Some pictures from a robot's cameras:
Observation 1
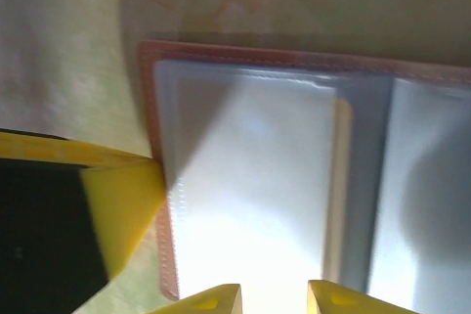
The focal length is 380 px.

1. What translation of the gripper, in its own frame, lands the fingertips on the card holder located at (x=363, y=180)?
0.022 meters right, 0.025 meters up and 0.015 meters forward in the hand's frame.
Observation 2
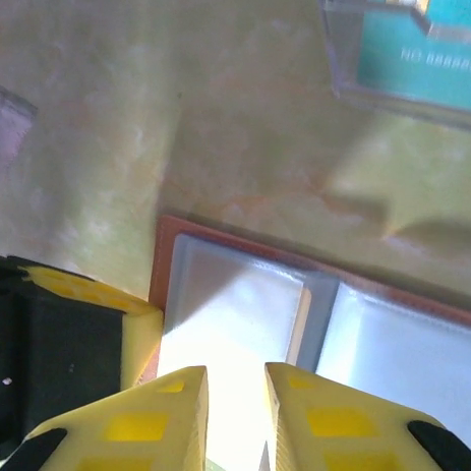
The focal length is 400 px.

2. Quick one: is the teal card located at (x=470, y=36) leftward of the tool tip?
No
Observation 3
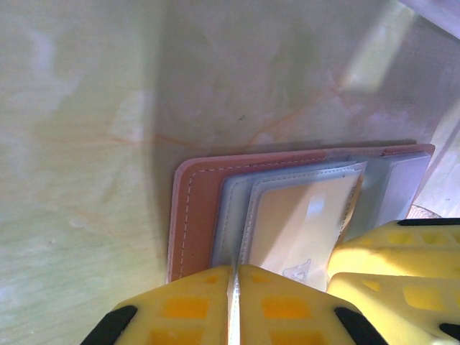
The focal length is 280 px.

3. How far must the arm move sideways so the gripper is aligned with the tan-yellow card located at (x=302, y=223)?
Around 0.025 meters right.
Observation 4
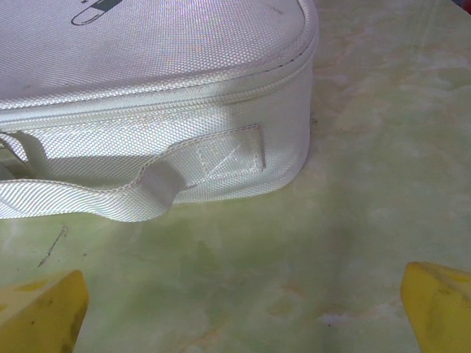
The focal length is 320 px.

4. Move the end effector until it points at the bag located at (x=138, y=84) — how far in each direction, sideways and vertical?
Move 0.043 meters left and 0.045 meters up.
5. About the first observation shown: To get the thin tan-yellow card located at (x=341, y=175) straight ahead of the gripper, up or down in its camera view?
Head up to aim at the thin tan-yellow card located at (x=341, y=175).
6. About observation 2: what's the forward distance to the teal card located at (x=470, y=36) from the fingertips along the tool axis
Close to 0.043 meters.
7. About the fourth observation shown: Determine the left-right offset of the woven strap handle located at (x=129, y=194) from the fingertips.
Roughly 0.051 meters left.
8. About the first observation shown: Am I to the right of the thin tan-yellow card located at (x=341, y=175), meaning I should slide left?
No
